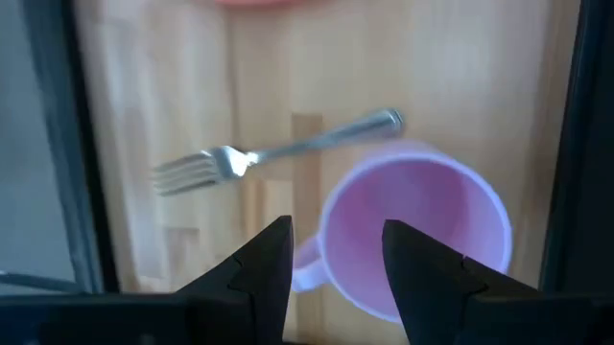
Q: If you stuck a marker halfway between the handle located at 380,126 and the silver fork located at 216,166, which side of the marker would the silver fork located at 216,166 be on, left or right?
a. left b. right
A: a. left
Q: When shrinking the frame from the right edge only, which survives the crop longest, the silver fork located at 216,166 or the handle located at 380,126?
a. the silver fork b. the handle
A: a. the silver fork
